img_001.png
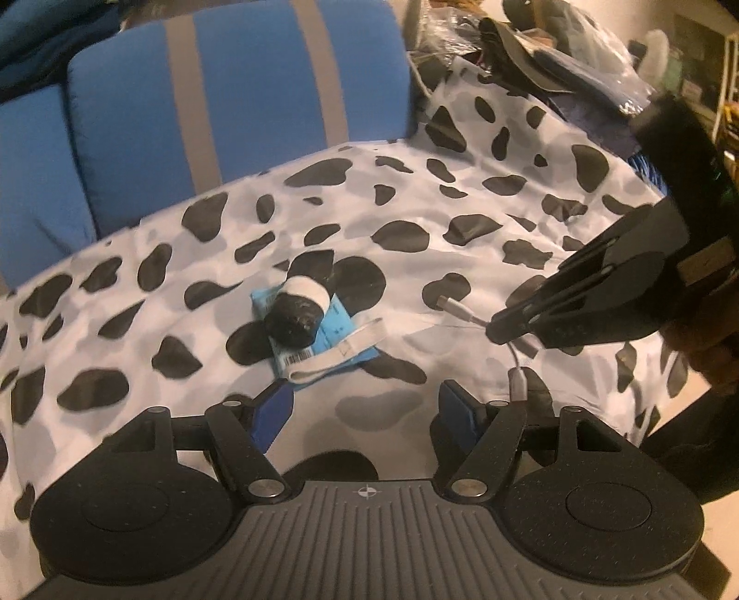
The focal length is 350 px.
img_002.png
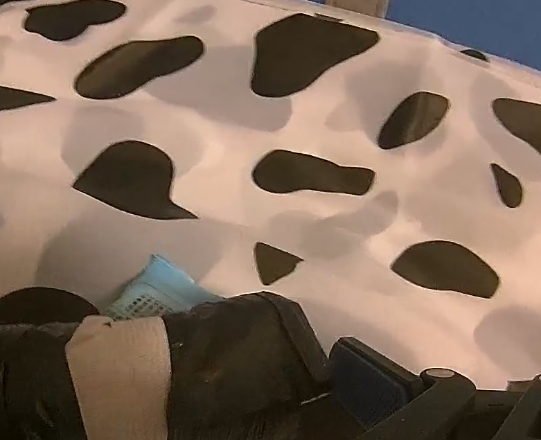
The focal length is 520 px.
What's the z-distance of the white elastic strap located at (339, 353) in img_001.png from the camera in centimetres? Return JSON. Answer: {"estimate_cm": 26.7}
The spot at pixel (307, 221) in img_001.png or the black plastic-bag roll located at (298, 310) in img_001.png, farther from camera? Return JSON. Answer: {"estimate": "spot at pixel (307, 221) in img_001.png"}
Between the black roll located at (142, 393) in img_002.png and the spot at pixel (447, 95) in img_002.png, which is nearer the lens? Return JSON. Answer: {"estimate": "black roll located at (142, 393) in img_002.png"}
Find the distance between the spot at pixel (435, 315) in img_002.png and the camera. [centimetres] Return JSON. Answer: {"estimate_cm": 20.4}
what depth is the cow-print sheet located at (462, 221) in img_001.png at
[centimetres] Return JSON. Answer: {"estimate_cm": 41.5}
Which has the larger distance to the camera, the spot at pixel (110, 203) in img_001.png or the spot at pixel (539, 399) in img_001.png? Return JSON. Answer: {"estimate": "spot at pixel (110, 203) in img_001.png"}
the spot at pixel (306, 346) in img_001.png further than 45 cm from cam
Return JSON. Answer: {"estimate": false}
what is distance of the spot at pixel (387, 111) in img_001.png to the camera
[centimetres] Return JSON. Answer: {"estimate_cm": 54.7}
